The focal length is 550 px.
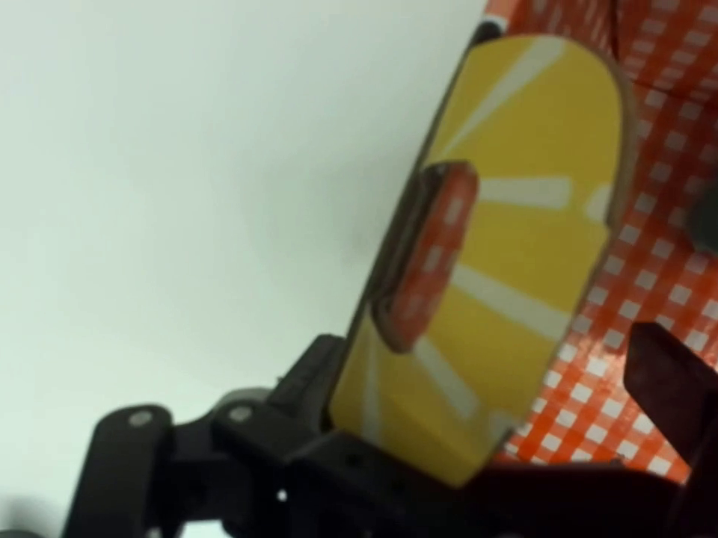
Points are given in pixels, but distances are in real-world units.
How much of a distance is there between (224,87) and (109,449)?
0.569 feet

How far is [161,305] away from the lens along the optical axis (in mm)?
252

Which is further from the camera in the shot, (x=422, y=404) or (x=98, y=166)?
(x=98, y=166)

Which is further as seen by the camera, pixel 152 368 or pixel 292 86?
pixel 152 368

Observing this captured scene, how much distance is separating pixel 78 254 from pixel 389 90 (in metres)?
0.167

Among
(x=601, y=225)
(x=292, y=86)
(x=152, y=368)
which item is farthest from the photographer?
(x=152, y=368)

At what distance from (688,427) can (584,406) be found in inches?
2.56

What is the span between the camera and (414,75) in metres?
0.207

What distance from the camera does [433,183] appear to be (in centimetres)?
9.3

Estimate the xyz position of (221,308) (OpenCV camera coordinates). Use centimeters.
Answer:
(-6.0, 1.8, 24.2)

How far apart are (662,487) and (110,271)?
9.47 inches

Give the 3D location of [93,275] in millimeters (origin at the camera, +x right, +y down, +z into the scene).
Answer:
(-126, 3, 263)

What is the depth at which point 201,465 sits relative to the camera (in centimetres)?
10.0

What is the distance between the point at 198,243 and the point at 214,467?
152mm

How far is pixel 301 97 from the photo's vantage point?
0.222 meters

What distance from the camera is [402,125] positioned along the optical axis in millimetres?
210

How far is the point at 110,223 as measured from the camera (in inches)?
10.14

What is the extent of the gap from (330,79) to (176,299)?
11.8 centimetres

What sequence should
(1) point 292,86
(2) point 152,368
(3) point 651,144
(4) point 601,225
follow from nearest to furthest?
(4) point 601,225
(3) point 651,144
(1) point 292,86
(2) point 152,368

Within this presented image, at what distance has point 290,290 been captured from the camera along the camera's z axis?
23.0cm

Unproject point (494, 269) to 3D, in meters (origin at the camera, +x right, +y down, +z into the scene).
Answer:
(0.021, 0.000, 0.083)

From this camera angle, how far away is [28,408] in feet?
0.932

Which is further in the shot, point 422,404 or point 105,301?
point 105,301
